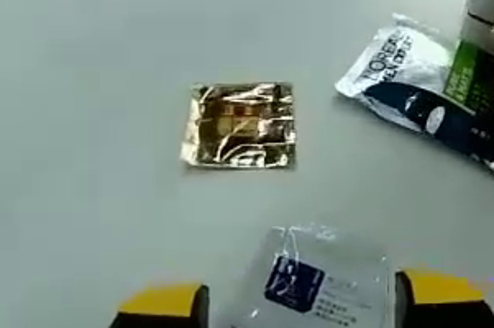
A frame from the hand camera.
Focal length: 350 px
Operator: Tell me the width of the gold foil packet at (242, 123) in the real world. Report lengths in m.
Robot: 0.062m
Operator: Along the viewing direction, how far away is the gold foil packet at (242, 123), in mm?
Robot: 202mm
